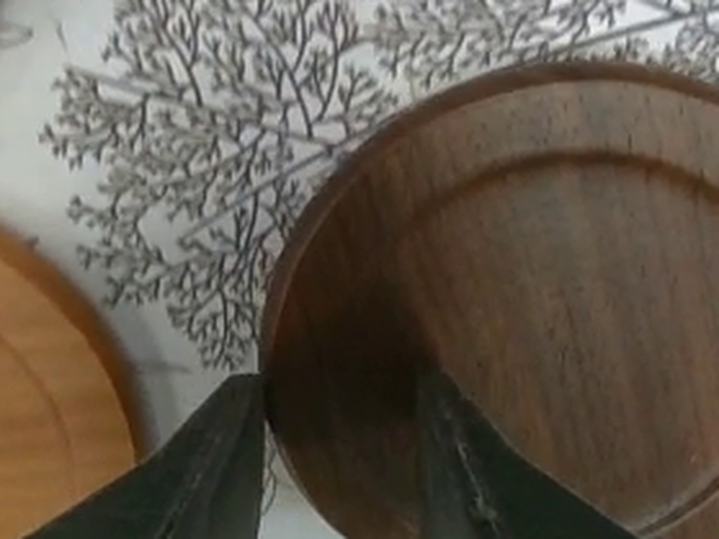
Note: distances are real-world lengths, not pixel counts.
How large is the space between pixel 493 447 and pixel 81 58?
0.242 ft

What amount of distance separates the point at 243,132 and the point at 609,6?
0.171 feet

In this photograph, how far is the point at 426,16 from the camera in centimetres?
13.5

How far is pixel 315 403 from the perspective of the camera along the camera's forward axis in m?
0.15

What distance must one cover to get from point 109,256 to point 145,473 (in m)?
0.05

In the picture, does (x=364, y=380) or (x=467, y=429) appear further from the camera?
(x=364, y=380)

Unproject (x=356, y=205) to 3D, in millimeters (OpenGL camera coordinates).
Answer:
(0, 9, -139)

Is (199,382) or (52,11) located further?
(199,382)

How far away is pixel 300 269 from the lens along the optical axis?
0.14 m

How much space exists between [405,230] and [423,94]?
19 millimetres

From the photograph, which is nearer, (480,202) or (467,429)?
(467,429)

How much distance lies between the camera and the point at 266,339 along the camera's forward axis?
0.15 m

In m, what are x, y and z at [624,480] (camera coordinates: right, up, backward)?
(0.042, -0.034, -0.162)

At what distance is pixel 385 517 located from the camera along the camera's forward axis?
0.529 ft

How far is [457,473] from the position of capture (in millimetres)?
104

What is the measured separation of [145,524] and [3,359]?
0.213ft

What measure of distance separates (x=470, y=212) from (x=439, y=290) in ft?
0.04

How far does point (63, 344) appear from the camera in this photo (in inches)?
5.68

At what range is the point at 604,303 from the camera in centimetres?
14.8

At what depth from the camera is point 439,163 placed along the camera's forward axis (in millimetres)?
137

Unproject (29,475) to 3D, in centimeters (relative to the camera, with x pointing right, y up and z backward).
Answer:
(-5.0, -3.1, -15.4)
